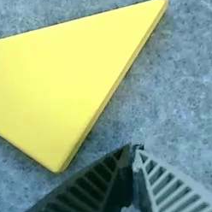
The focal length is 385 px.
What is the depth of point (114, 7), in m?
0.132
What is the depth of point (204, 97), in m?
0.127
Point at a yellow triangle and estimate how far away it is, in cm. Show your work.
Pixel: (44, 82)
Opposite edges: (34, 30), (68, 164)
Apparent span = √((68 - 34)² + (164 - 30)²) = 138 px
Actual span ≈ 4.5 cm
Distance = focal length · actual span / apparent span = 385 · 4.5 / 138 = 12.6 cm
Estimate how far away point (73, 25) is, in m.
0.125
